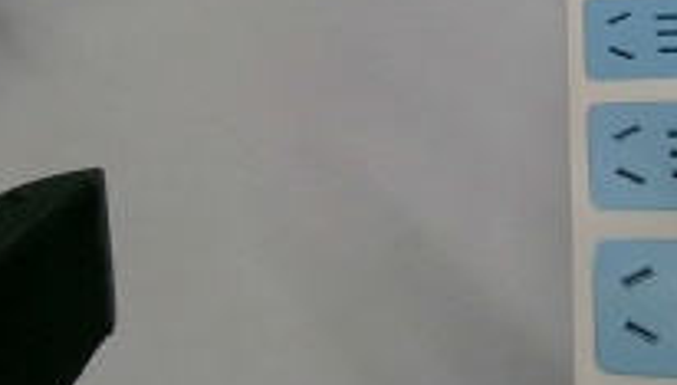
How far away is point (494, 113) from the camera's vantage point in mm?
241

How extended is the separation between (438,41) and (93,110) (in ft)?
0.472

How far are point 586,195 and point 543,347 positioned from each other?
45 mm

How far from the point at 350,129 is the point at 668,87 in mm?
108

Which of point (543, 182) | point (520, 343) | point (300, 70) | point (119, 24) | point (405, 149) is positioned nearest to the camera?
point (520, 343)

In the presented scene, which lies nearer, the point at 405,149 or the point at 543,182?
the point at 543,182

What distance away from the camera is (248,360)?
0.738 ft

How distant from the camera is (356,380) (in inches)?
8.35

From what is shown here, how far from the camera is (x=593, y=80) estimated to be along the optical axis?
0.202 m

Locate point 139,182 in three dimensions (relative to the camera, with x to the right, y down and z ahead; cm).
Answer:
(-7.4, -0.4, 27.3)

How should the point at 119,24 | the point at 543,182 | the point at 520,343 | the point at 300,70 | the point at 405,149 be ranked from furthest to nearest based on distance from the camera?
the point at 119,24, the point at 300,70, the point at 405,149, the point at 543,182, the point at 520,343

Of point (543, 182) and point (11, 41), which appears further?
point (11, 41)

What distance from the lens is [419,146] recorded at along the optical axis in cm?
24.4

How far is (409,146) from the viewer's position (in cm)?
24.5

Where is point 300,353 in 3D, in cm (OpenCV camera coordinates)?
(-1.1, 4.8, 22.1)

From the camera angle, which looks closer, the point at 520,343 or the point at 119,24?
the point at 520,343

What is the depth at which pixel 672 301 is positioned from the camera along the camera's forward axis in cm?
16.7

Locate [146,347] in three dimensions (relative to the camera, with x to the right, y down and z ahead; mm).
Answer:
(-61, 49, 238)

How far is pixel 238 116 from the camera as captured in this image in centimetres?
27.4

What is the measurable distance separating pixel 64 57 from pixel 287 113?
0.393 feet

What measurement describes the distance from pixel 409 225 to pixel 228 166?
0.241ft

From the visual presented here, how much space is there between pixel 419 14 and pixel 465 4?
18 mm

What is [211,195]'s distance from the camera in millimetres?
259
